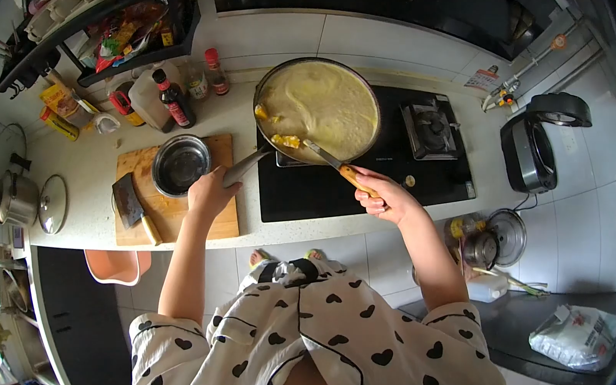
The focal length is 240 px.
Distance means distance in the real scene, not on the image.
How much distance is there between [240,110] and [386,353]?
0.705 meters

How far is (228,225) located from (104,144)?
0.538 meters

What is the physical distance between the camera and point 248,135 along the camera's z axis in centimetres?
66.2

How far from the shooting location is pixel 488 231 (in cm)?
106.1

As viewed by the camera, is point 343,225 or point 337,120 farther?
point 343,225

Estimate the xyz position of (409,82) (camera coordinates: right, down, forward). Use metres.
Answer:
(0.386, -0.409, 0.763)

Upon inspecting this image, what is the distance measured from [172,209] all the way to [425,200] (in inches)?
30.31

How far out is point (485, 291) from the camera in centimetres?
87.9

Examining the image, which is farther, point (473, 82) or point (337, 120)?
point (473, 82)

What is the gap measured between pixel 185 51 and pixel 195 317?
0.491m

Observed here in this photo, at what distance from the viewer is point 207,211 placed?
14.46 inches

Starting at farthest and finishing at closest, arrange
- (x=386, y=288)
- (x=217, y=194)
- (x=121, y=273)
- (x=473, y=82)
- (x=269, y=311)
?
(x=386, y=288), (x=473, y=82), (x=121, y=273), (x=217, y=194), (x=269, y=311)

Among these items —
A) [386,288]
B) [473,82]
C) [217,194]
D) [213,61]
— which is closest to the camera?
[217,194]

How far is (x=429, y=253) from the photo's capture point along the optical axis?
342 millimetres

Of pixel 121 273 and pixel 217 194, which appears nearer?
pixel 217 194

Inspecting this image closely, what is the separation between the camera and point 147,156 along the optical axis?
584 mm

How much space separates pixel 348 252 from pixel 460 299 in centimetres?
103.8

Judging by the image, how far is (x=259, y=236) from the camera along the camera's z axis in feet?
1.997

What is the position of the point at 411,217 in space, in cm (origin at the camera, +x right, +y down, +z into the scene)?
(17.2, 4.1, 36.7)

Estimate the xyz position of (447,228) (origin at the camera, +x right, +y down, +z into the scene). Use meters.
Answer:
(0.969, 0.249, 1.425)

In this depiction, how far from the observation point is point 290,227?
625 millimetres

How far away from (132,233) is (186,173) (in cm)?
24.4

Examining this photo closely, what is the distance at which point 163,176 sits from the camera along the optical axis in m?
0.570
